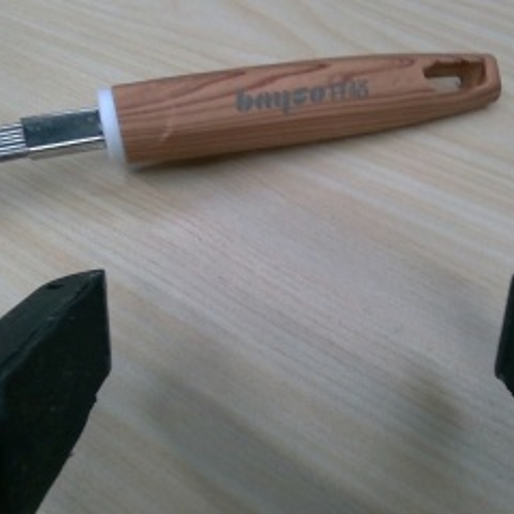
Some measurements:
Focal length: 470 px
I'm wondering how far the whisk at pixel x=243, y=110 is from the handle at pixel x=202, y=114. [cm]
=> approx. 1.1 cm
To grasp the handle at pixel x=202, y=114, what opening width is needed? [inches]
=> approx. 0.9 in
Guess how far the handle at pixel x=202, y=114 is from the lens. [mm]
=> approx. 124 mm
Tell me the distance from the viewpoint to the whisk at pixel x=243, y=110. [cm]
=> approx. 12.7 cm
